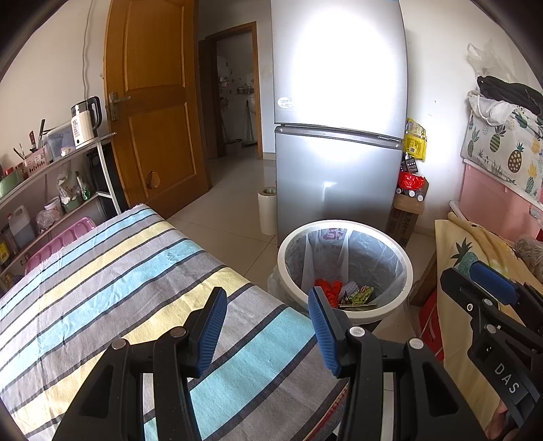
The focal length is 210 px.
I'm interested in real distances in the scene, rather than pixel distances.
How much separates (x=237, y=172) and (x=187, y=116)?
959mm

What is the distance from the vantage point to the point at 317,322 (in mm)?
96

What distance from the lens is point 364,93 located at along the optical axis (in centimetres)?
50.3

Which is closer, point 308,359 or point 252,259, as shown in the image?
point 308,359

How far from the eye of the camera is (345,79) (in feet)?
1.65

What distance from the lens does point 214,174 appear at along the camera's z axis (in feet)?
7.29

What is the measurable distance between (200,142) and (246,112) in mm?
2430

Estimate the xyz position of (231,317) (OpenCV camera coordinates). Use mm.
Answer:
(-40, 86, 210)

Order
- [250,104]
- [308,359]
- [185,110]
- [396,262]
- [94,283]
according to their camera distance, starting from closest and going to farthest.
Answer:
[308,359] < [94,283] < [396,262] < [185,110] < [250,104]

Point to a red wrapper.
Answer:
(328, 288)

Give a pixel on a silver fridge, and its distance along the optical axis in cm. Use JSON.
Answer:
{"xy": [339, 136], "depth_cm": 62.8}

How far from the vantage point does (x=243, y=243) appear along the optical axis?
1.16 m

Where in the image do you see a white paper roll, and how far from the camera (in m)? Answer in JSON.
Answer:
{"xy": [267, 212], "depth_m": 1.129}

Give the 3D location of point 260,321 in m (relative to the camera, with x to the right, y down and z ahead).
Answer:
(-0.009, 0.088, 0.205)

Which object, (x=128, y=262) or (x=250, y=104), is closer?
(x=128, y=262)

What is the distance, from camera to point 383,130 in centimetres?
54.8

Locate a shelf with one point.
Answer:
(51, 190)

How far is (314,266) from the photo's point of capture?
17.93 inches

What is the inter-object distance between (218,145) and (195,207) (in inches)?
68.60

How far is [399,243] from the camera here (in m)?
1.07

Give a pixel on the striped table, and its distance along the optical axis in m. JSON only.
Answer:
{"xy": [112, 271], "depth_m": 0.267}

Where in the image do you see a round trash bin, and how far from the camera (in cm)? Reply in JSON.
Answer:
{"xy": [400, 258], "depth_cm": 33.4}

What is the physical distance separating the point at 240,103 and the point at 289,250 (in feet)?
12.24
